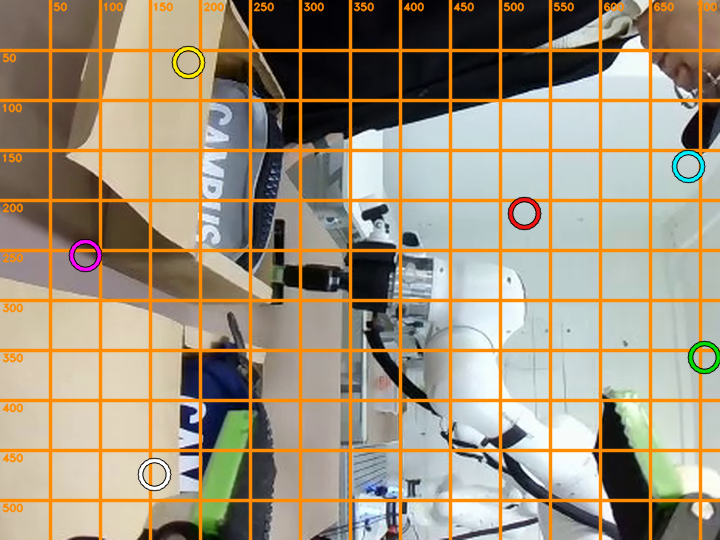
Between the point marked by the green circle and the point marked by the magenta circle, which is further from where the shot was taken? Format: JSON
{"answer": "point marked by the green circle"}

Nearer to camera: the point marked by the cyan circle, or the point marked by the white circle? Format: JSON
{"answer": "point marked by the white circle"}

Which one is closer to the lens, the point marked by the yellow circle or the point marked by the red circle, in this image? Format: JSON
{"answer": "point marked by the yellow circle"}

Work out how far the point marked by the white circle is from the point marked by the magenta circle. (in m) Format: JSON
{"answer_m": 0.18}

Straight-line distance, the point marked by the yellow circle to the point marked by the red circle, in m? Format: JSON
{"answer_m": 3.91}

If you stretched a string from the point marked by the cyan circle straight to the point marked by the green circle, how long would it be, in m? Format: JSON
{"answer_m": 1.21}

